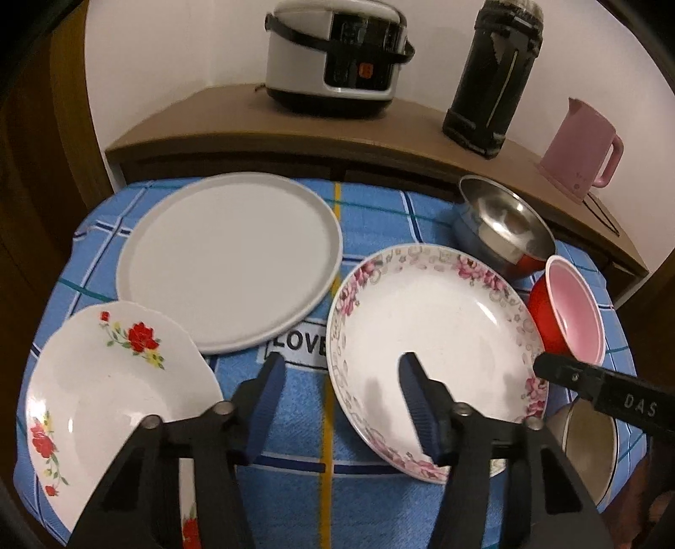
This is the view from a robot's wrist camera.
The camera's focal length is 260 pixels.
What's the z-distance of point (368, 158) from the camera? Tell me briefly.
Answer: Estimated at 11.2 inches.
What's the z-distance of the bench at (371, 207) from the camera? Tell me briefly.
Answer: I'd say 10.3 inches.
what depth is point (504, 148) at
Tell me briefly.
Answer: About 17.2 inches.
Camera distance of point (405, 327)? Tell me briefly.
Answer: Close to 7.1 inches.
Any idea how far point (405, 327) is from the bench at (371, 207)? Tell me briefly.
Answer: 5.5 inches or so.
